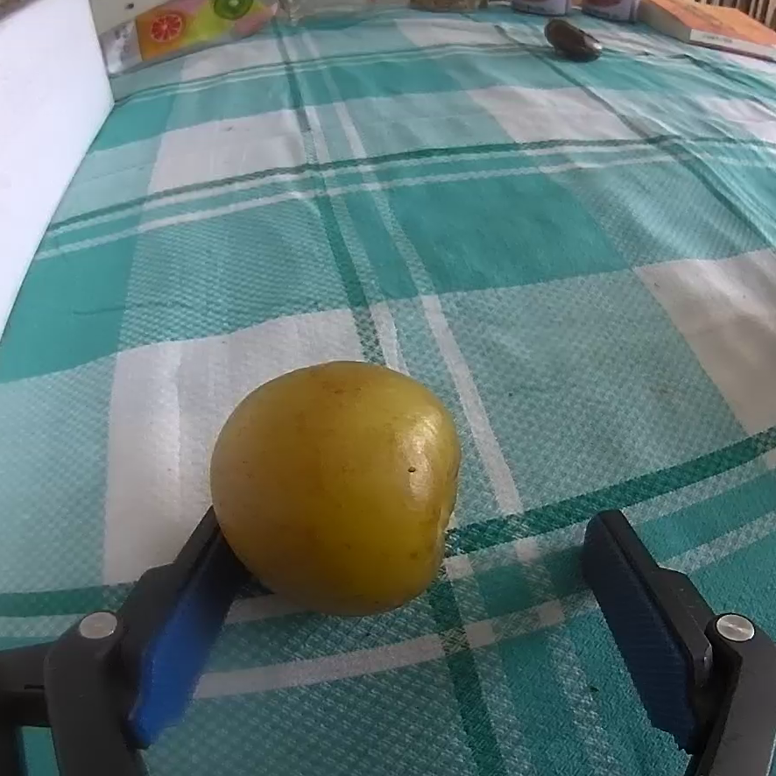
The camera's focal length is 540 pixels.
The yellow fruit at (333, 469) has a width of 1.7 inches.
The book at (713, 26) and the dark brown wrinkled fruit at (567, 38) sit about 10.8 inches from each other.
